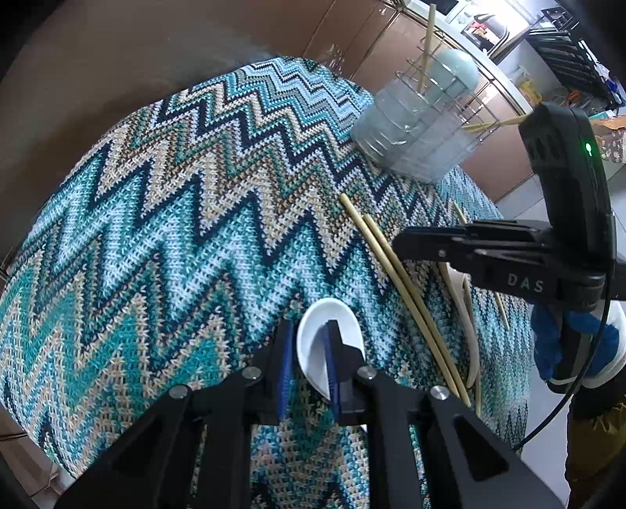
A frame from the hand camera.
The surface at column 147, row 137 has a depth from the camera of 13 cm.
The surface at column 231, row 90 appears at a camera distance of 19 cm.
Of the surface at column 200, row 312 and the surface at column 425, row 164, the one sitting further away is the surface at column 425, row 164.
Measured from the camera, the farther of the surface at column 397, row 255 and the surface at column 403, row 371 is the surface at column 397, row 255.
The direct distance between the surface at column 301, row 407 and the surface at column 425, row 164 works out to 26 cm.
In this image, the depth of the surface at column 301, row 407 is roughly 11 cm.
